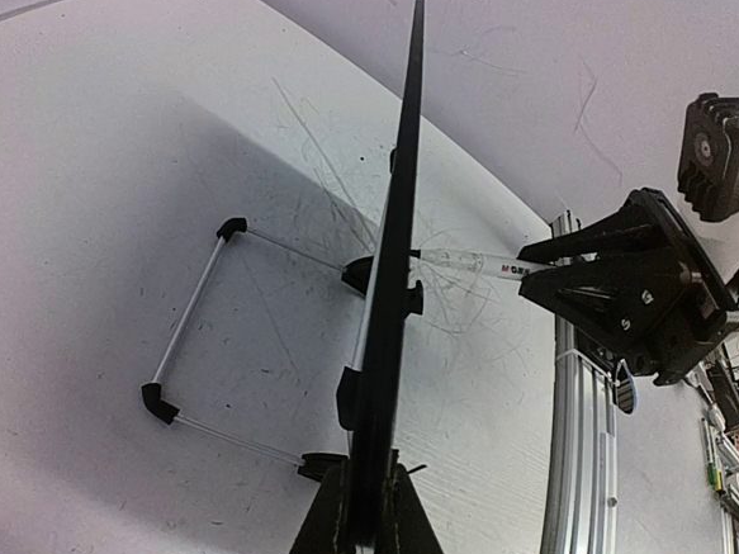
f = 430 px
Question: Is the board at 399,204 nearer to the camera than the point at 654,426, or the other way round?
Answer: The board at 399,204.

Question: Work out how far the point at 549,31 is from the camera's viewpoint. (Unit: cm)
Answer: 49.5 cm.

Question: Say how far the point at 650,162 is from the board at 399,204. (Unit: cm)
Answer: 64.8 cm.

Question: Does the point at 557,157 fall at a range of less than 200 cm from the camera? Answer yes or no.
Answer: Yes.

